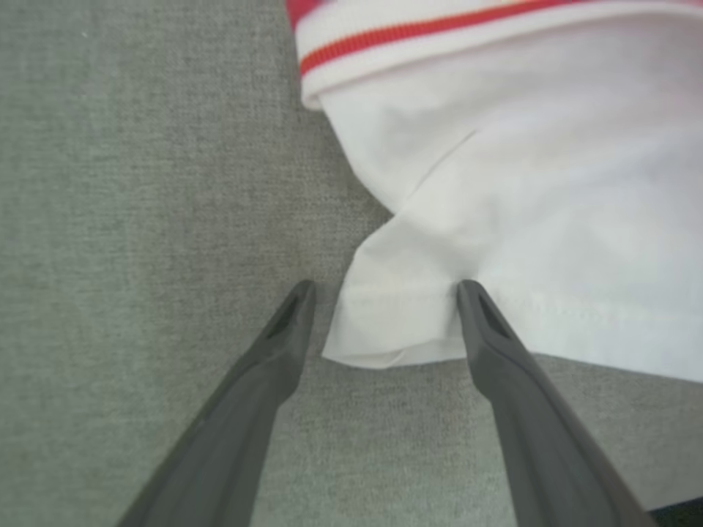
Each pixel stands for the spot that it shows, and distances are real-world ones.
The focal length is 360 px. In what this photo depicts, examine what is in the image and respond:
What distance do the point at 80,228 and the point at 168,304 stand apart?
0.094 feet

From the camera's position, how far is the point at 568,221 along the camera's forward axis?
0.094 metres

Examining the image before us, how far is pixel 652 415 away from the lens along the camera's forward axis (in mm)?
103

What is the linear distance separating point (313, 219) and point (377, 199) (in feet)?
0.057

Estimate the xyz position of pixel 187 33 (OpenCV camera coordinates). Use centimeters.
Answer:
(-4.2, -5.9, 9.2)

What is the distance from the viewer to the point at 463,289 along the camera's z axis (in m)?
0.092

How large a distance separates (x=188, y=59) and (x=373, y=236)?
0.065 metres

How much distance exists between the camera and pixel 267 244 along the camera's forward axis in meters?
0.094

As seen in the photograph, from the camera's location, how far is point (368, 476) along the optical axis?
10.1 cm

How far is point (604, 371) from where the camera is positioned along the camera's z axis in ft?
0.334

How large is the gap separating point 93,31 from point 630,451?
0.194 meters

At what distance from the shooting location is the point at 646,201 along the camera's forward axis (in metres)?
0.094

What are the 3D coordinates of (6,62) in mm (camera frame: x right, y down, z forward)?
(-88, -51, 91)

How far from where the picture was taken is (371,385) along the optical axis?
98 millimetres

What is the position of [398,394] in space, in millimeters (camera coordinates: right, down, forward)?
(13, 36, 99)

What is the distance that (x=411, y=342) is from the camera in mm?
97

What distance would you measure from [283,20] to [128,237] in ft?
0.224

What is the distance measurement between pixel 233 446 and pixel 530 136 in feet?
0.325
